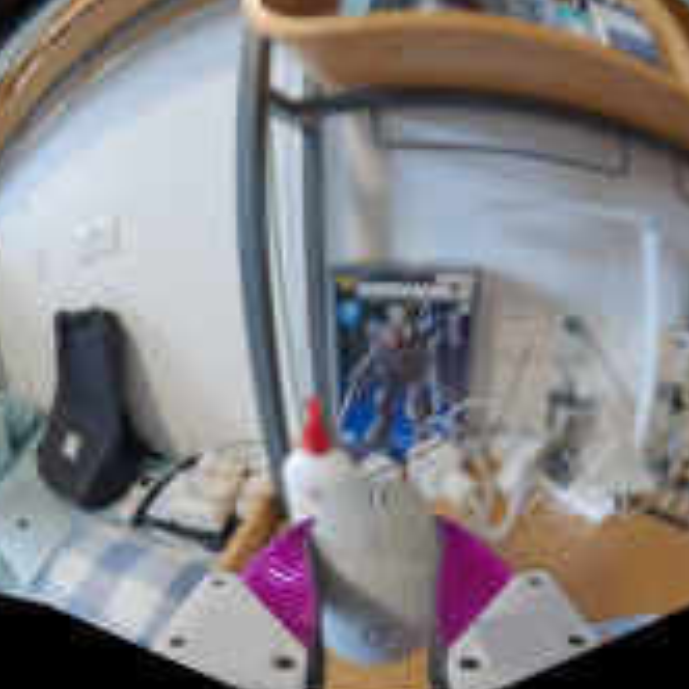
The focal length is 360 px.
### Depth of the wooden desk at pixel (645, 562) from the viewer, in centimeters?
27.2 centimeters

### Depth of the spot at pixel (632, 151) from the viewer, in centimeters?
35.4 centimeters

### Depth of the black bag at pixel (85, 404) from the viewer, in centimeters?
74.0 centimeters

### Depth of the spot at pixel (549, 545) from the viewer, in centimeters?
35.2 centimeters

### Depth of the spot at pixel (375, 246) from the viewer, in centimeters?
52.7 centimeters

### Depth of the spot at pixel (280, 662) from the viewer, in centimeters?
5.6 centimeters

